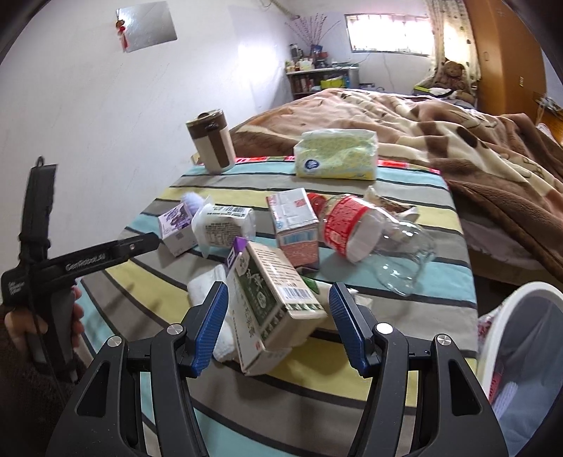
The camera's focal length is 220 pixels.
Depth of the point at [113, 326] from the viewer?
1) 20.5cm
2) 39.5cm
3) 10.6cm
1) 20.5cm
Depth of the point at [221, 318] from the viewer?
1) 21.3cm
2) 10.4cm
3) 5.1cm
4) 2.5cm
2) 10.4cm
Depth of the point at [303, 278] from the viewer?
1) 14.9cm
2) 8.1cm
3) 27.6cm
1) 14.9cm
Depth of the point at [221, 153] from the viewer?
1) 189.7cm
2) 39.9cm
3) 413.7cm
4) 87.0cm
2) 39.9cm
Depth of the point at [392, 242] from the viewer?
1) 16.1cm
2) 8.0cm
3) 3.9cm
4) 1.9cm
1) 16.1cm
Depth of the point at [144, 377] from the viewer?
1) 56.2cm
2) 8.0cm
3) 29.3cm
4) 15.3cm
4) 15.3cm
